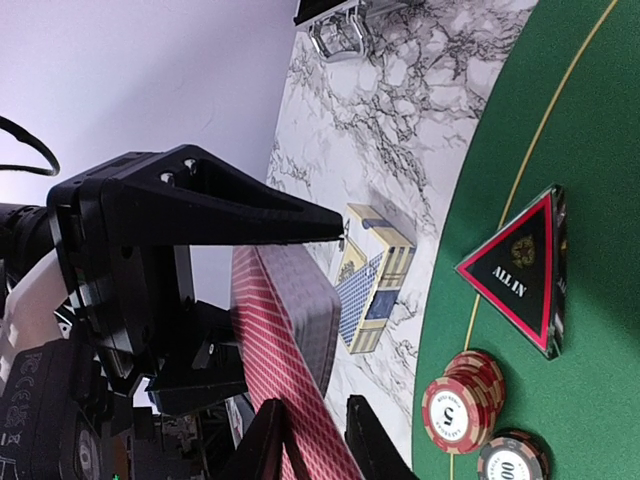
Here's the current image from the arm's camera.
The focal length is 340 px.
I'm trying to figure out how much farther back pixel <363, 190> is than the top card at <290, 340>. Any idea? -> 0.188m.
If you measured from the camera, how much farther would pixel <239, 78> be than pixel <133, 240>? -> 0.391m.
Is pixel <149, 53> at less than 1m from the camera? (yes/no) -> Yes.
depth check: pixel <140, 363> beyond pixel <35, 317>? (yes/no) -> Yes.
distance camera pixel <501, 318> -> 0.142m.
